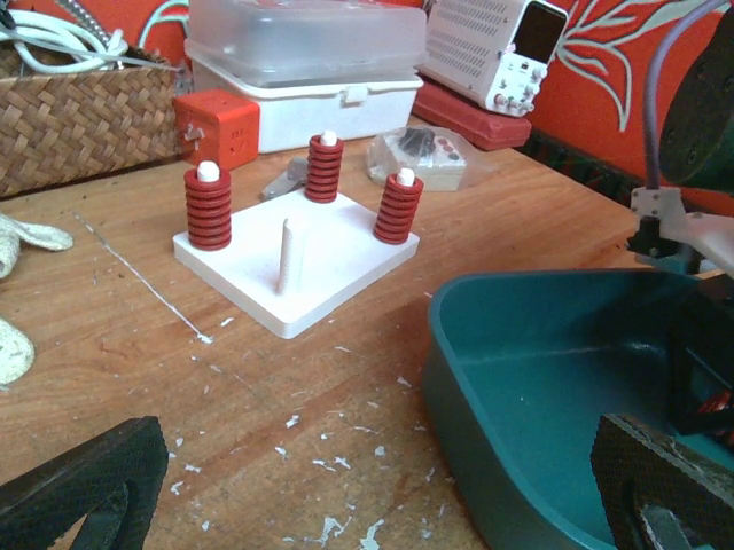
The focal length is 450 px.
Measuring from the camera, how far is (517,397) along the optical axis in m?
0.281

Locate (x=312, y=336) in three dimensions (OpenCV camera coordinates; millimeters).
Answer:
(-41, 36, 292)

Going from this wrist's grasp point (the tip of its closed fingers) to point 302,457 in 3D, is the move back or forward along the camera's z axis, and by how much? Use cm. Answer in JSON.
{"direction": "forward", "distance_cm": 13.0}

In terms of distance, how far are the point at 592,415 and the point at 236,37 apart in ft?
1.458

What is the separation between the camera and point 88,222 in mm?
338

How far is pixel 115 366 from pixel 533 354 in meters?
0.265

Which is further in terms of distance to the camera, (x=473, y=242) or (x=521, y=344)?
(x=473, y=242)

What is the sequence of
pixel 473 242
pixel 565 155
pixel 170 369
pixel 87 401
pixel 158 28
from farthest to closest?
1. pixel 565 155
2. pixel 158 28
3. pixel 473 242
4. pixel 170 369
5. pixel 87 401

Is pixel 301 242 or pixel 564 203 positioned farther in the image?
pixel 564 203

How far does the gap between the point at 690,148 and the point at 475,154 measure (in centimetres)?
33.0

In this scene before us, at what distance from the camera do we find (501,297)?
284 millimetres

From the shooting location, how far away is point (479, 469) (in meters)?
0.192

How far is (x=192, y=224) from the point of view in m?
0.306

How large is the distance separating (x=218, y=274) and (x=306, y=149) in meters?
0.265

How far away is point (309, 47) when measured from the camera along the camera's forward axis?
1.485ft

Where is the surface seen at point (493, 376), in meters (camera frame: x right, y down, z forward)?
(0.078, 0.063, 0.292)

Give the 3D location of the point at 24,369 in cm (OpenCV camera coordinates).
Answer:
(-18.2, 4.6, 22.9)

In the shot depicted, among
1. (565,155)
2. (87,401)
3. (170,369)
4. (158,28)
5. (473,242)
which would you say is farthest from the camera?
(565,155)

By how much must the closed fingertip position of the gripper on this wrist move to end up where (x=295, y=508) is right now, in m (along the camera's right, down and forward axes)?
(-0.037, 0.072, 0.110)

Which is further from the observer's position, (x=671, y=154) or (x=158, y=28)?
(x=158, y=28)

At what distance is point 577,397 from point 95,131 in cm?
41.0

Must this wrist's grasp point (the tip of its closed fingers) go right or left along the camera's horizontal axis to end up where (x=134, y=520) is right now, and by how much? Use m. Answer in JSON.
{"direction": "left", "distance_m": 0.047}

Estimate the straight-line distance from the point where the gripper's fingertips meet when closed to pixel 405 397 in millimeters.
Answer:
178

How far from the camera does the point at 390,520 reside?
0.686 ft

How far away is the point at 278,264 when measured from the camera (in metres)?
0.320

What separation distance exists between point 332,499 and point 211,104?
14.11 inches

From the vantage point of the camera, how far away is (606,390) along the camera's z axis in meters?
0.301
